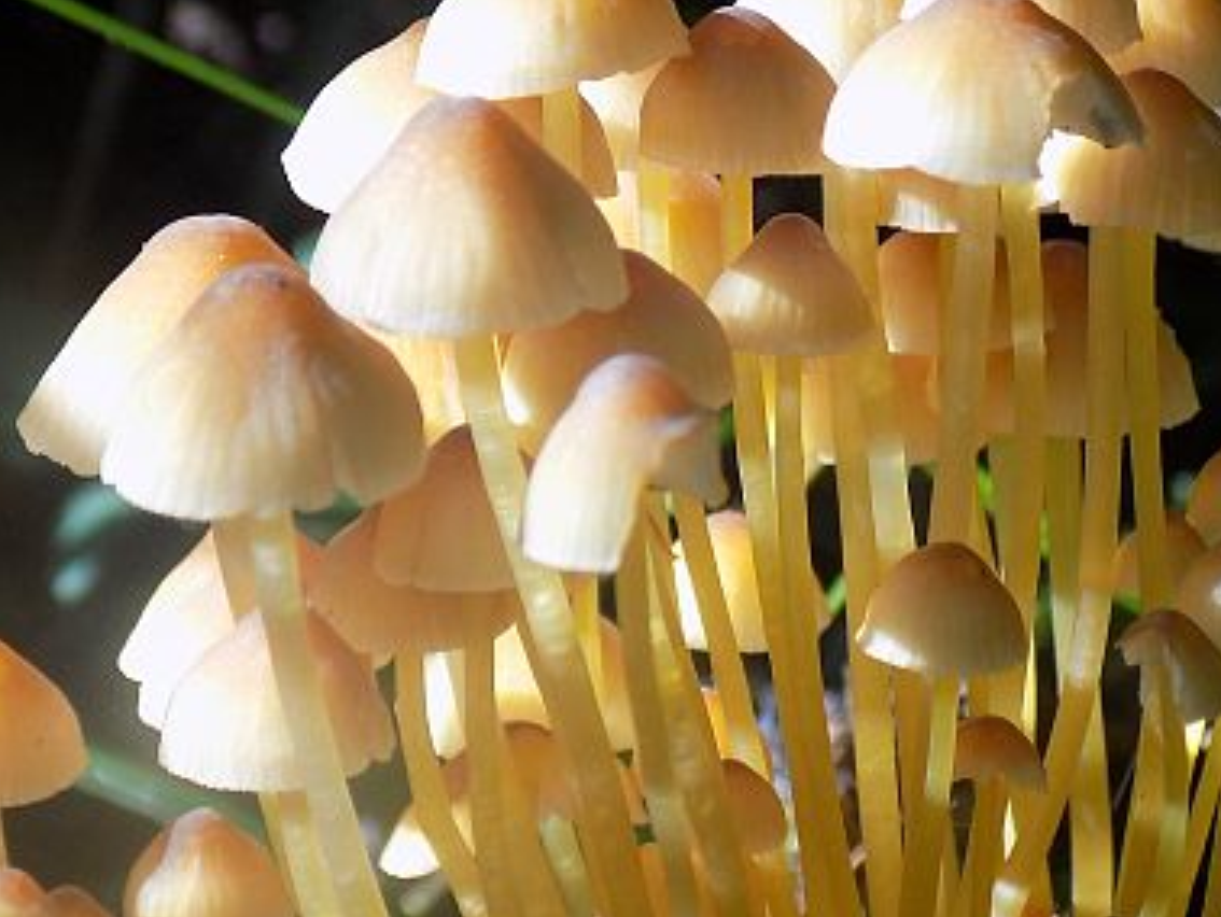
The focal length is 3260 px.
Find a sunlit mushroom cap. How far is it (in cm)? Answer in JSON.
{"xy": [263, 408], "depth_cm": 19.4}
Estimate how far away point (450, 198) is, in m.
0.20
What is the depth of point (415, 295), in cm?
19.5
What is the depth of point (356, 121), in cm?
22.5
